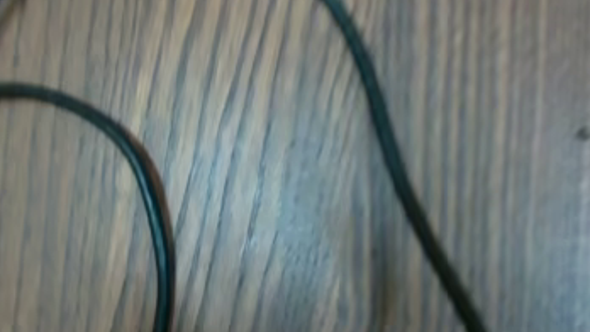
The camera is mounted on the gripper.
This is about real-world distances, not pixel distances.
Can you estimate how far point (x=163, y=127) is from point (x=244, y=99)? A rough figure will do. Spell it out.
Answer:
Three centimetres.
Depth estimate for point (x=541, y=146), please. A rough figure will do. Spell it out.
Answer:
Sixteen centimetres.
I'd like the distance from the camera to point (x=244, y=99). A rough figure will do. Spell it out.
Answer:
Seventeen centimetres.
Tell me the distance from the camera to point (x=465, y=312). A rough figure will do. Spell it out.
Answer:
Fifteen centimetres.
How much distance separates the camera from point (x=506, y=109)? A rough figure will do. Spell it out.
Answer:
Sixteen centimetres.
distance camera point (x=148, y=185)
A rough figure will do. Spell it out.
Answer:
Seventeen centimetres.
